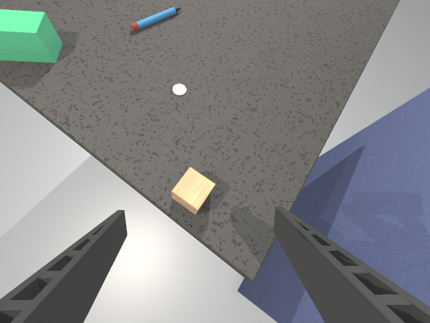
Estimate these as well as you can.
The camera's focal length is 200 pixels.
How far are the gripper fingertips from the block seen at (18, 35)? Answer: 36.4 cm.
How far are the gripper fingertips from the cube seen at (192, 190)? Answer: 10.5 cm.
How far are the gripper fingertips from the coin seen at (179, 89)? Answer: 25.2 cm.
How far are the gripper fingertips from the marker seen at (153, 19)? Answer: 39.7 cm.
